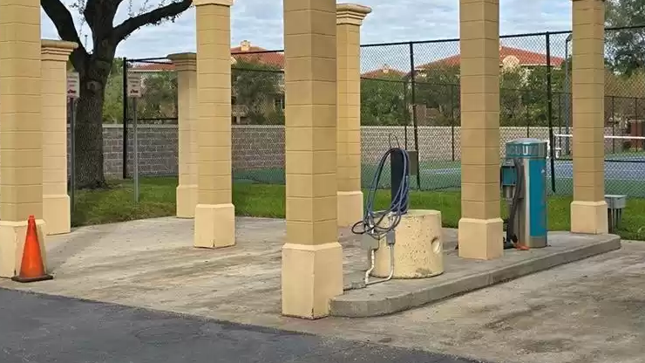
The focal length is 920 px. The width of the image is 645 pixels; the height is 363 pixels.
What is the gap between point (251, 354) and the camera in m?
6.78

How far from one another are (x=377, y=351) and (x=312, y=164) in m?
1.89

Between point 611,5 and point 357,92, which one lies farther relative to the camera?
point 611,5

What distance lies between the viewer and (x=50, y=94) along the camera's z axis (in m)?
15.1

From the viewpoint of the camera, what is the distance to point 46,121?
14.9 m

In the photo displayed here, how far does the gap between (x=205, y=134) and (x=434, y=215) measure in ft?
14.5

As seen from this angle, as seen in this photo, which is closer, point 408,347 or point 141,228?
point 408,347

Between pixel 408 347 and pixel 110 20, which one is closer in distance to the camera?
pixel 408 347

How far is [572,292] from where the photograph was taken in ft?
28.6

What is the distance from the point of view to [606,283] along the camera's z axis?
360 inches

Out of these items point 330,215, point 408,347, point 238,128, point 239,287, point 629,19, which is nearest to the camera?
point 408,347

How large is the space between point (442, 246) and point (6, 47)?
17.6 ft

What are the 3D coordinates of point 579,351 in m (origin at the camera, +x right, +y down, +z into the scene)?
(1.85, 1.22, 6.50)

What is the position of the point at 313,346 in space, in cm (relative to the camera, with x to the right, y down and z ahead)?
(-6, 123, 695)

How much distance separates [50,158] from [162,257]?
3.87m

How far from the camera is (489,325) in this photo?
744 centimetres

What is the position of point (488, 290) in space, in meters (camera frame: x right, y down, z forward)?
(1.66, 1.08, 9.06)

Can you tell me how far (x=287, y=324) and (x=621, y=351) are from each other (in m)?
2.76

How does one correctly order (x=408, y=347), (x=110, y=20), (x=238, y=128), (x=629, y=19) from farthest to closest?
(x=629, y=19) > (x=238, y=128) > (x=110, y=20) > (x=408, y=347)

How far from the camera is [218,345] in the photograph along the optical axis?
7.12 m

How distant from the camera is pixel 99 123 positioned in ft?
66.4

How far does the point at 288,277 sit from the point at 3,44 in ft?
15.4

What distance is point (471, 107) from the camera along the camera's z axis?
33.7 feet
